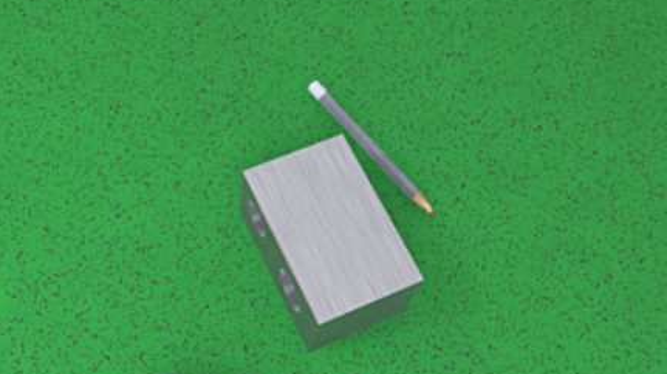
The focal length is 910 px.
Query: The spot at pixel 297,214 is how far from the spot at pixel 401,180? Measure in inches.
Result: Around 3.1 inches.
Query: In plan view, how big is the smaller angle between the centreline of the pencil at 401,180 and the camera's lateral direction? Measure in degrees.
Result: Around 50 deg.
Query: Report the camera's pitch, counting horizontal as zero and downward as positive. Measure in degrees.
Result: Around 62 deg.
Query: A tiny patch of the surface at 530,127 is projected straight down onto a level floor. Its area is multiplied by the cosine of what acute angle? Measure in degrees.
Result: Around 0 deg.
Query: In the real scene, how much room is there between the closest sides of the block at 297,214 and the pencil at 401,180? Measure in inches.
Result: Around 0.9 inches.
